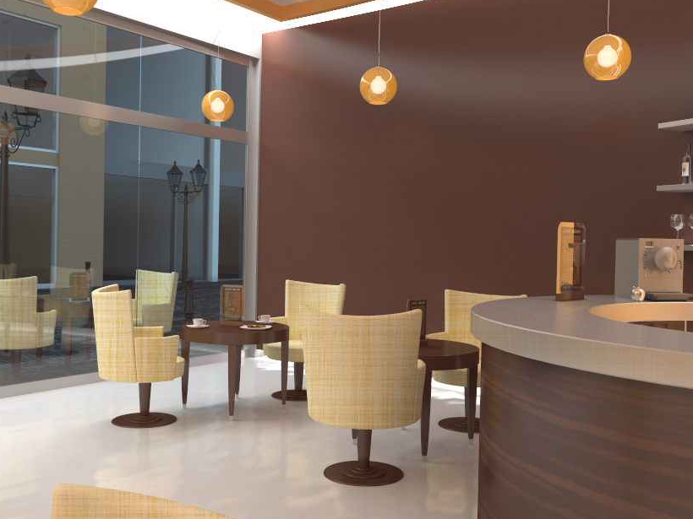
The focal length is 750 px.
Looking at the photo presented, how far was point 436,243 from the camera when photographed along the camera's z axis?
24.0 ft

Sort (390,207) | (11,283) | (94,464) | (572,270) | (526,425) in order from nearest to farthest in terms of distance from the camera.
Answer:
(526,425), (572,270), (94,464), (11,283), (390,207)

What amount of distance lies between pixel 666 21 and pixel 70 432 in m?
5.28

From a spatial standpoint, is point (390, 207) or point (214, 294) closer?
point (390, 207)

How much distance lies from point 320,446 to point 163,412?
1573mm

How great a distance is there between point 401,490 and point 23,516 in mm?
1961

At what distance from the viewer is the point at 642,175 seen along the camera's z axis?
5.75 meters

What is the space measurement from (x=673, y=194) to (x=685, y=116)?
0.57 meters

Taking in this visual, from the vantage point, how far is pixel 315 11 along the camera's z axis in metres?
8.04

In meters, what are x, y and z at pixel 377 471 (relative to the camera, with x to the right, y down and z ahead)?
(0.18, 1.27, 4.48)

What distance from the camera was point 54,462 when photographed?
4604 mm

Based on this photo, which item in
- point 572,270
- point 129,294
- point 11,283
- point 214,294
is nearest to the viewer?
point 572,270

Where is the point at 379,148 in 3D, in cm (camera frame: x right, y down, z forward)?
(34, -115, 776)

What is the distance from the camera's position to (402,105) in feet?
24.9

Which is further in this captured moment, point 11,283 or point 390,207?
point 390,207

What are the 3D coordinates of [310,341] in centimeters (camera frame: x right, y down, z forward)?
(-20, 47, 427)

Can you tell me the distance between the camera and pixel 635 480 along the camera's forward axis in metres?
2.25

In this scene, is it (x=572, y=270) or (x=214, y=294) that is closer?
(x=572, y=270)

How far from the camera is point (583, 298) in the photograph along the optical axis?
407 centimetres

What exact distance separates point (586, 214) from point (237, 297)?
296 cm

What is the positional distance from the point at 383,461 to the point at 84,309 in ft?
11.8

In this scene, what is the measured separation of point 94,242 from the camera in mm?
7066

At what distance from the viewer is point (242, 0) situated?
7822 mm
